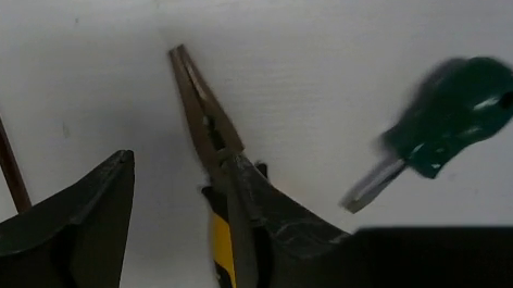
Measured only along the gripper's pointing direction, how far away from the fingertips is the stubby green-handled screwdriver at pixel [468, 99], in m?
0.037

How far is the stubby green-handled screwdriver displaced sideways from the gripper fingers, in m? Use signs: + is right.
0.122

